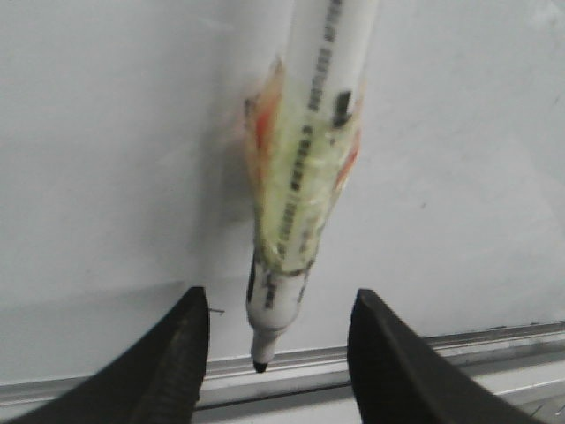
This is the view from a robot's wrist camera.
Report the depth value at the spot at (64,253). 112mm
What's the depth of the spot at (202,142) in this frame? 105mm
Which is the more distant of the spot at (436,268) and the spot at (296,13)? the spot at (436,268)
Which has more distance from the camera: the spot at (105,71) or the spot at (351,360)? the spot at (351,360)
